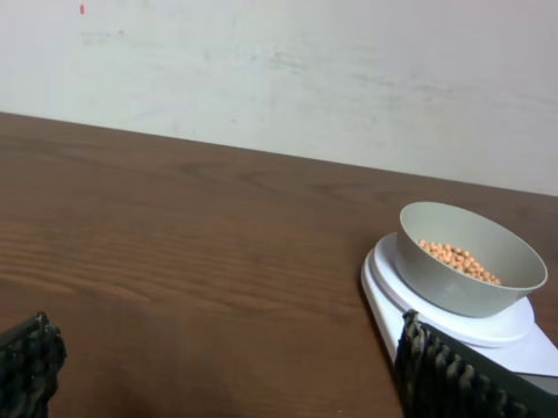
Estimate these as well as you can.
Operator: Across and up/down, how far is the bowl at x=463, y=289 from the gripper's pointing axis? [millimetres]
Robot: 177 to the right; 110 down
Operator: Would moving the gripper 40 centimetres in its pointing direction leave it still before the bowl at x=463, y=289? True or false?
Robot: false
